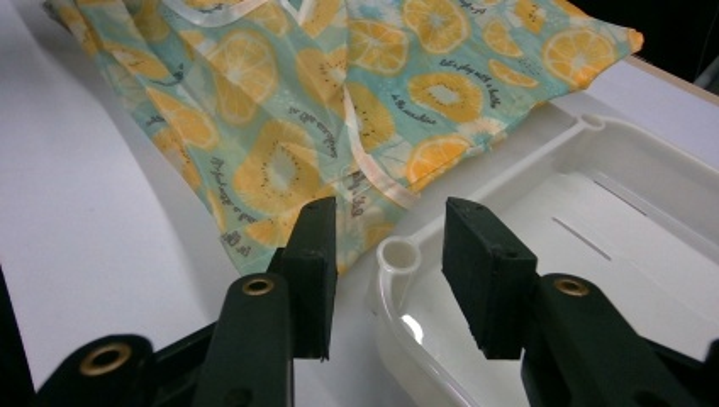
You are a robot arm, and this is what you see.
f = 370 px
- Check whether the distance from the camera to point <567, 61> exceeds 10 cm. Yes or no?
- yes
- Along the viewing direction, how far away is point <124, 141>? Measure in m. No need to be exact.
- 0.21 m
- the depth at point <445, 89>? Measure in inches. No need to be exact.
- 9 in
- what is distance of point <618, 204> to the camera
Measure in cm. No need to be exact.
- 23 cm
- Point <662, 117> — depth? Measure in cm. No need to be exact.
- 31 cm
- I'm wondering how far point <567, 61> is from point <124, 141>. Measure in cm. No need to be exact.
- 28 cm
